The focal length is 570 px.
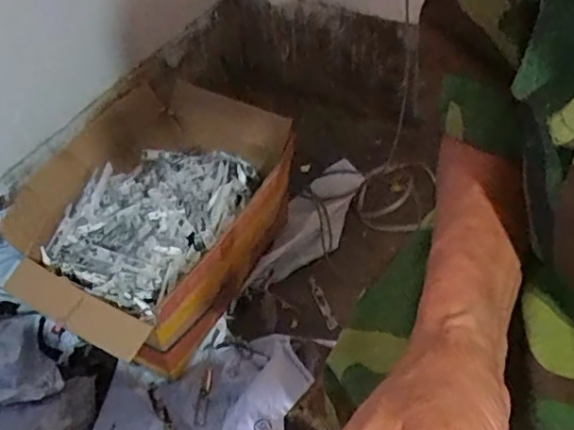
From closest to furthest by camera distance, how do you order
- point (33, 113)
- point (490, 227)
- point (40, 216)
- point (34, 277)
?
point (490, 227) < point (34, 277) < point (40, 216) < point (33, 113)

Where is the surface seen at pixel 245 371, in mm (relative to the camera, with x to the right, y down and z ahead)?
(-69, 261, 955)

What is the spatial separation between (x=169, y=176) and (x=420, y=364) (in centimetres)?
89.9

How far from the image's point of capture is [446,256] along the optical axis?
1.023 feet

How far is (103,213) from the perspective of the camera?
1.009 meters

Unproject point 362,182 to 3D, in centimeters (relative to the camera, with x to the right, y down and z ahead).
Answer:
(15.4, -6.7, 119.1)

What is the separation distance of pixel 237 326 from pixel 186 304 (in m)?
0.196

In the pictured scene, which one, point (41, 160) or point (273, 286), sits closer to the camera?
point (41, 160)

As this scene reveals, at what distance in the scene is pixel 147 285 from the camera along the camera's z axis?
0.938 meters

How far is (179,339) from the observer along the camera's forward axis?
0.938 metres

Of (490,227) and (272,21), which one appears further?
(272,21)

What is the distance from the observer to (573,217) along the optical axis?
26.4 cm

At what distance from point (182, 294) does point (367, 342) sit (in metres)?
0.508

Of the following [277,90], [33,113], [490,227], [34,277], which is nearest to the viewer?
[490,227]

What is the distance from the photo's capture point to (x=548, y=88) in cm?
26.4

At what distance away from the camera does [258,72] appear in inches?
53.33

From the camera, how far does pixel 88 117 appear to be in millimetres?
1074

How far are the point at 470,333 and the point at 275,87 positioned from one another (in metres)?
1.178

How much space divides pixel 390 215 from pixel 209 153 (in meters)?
0.387

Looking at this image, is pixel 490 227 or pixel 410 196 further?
pixel 410 196

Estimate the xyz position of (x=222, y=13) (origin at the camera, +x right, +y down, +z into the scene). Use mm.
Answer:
(-145, -449, 1270)

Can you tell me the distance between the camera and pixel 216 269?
3.148ft

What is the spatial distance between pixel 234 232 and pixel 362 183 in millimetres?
372
